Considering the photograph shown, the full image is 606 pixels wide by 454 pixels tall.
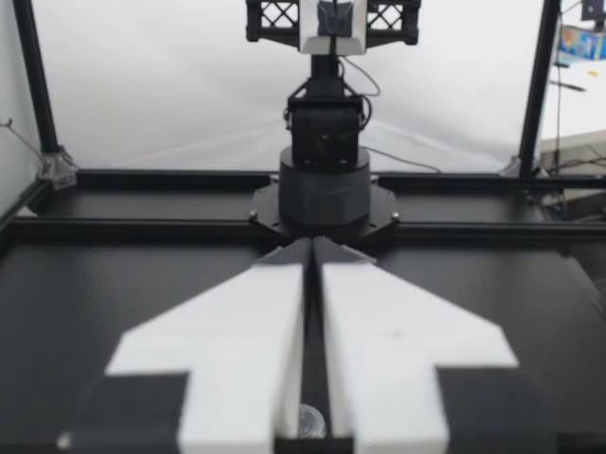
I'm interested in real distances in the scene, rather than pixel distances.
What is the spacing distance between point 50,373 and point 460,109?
696 mm

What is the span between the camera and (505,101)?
944 millimetres

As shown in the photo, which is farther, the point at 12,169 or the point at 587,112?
the point at 587,112

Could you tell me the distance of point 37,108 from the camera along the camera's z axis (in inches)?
34.91

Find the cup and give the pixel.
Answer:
(311, 420)

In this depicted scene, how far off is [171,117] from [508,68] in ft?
1.776

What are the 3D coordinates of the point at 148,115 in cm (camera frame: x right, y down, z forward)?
(-28.5, -17.7, 99.1)

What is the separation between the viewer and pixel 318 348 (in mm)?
599

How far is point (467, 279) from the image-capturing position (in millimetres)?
698

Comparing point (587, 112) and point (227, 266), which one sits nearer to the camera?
point (227, 266)

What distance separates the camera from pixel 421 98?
95.5cm

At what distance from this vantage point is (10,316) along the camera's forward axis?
2.066 feet

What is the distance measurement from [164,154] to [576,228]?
25.83 inches

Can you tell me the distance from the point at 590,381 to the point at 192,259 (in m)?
0.455

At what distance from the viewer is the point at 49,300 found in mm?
658

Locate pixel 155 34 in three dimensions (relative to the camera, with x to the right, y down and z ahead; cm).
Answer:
(-25.7, -29.4, 93.4)

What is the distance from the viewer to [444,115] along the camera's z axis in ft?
3.163
